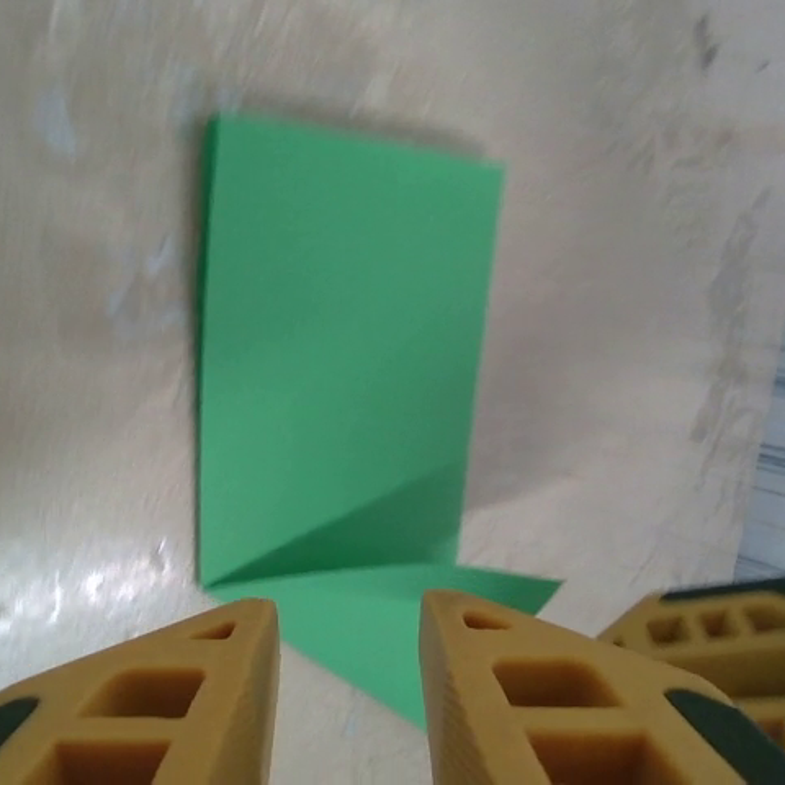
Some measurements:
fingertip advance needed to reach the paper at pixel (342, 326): 8.0 cm
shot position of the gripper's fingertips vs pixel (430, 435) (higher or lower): lower
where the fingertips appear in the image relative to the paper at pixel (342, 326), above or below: below
